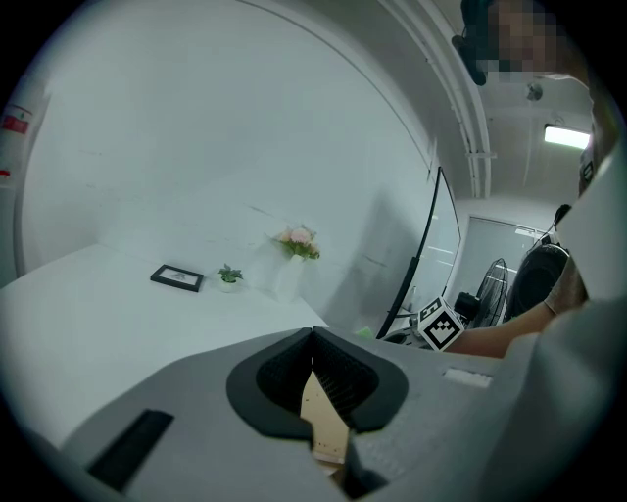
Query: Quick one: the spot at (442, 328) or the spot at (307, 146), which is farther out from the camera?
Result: The spot at (307, 146)
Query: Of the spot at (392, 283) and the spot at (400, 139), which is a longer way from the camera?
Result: The spot at (392, 283)
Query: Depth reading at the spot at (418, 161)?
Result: 109.0 cm
